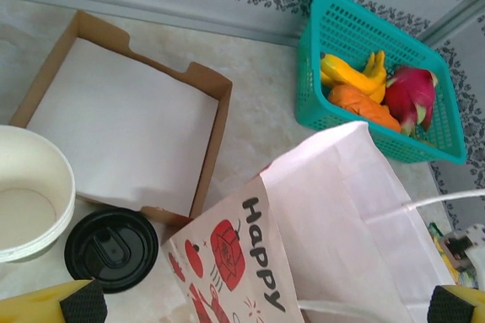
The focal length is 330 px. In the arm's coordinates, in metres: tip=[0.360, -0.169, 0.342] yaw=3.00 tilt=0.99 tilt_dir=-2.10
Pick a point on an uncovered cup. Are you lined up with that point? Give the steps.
Uncovered cup: at (29, 196)
Spot straight below the gripper: (115, 318)
Gap right in the image: about -0.099 m
Gap up in the image: about 0.103 m
Image right, in the arm's axes = (cos(yaw), sin(yaw)) = (cos(3.00), sin(3.00)) = (-0.990, 0.141)
Image up, in the arm's axes = (-sin(yaw), cos(yaw)) = (-0.141, -0.990)
Move = gap right * image right + gap up * image up = -0.099 * (-0.990, 0.141) + 0.103 * (-0.141, -0.990) = (0.083, -0.116) m
Goal = tip + move = (0.360, -0.169) + (0.083, -0.116) = (0.443, -0.285) m
Distance to move = sqrt(0.083^2 + (-0.116)^2) = 0.143 m
Lined up (within 0.02 m)? 0.143 >= 0.02, so no
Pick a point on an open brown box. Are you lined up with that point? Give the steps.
Open brown box: at (127, 121)
Spot straight below the gripper: (115, 318)
Gap right in the image: about -0.026 m (measured parallel to the ground, though from here the point appears right of the landing spot)
Gap up in the image: about 0.232 m
Image right, in the arm's axes = (cos(yaw), sin(yaw)) = (cos(3.00), sin(3.00)) = (-0.990, 0.141)
Image up, in the arm's axes = (-sin(yaw), cos(yaw)) = (-0.141, -0.990)
Move = gap right * image right + gap up * image up = -0.026 * (-0.990, 0.141) + 0.232 * (-0.141, -0.990) = (-0.007, -0.233) m
Goal = tip + move = (0.360, -0.169) + (-0.007, -0.233) = (0.353, -0.402) m
Distance to move = sqrt((-0.007)^2 + (-0.233)^2) = 0.233 m
Lined up (within 0.02 m)? 0.233 >= 0.02, so no
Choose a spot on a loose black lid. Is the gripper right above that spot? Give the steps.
Loose black lid: at (110, 246)
Spot straight below the gripper: (115, 318)
Gap right in the image: about -0.017 m
Gap up in the image: about 0.071 m
Image right, in the arm's axes = (cos(yaw), sin(yaw)) = (cos(3.00), sin(3.00)) = (-0.990, 0.141)
Image up, in the arm's axes = (-sin(yaw), cos(yaw)) = (-0.141, -0.990)
Move = gap right * image right + gap up * image up = -0.017 * (-0.990, 0.141) + 0.071 * (-0.141, -0.990) = (0.007, -0.073) m
Goal = tip + move = (0.360, -0.169) + (0.007, -0.073) = (0.367, -0.242) m
Distance to move = sqrt(0.007^2 + (-0.073)^2) = 0.073 m
Lined up (within 0.02 m)? 0.073 >= 0.02, so no
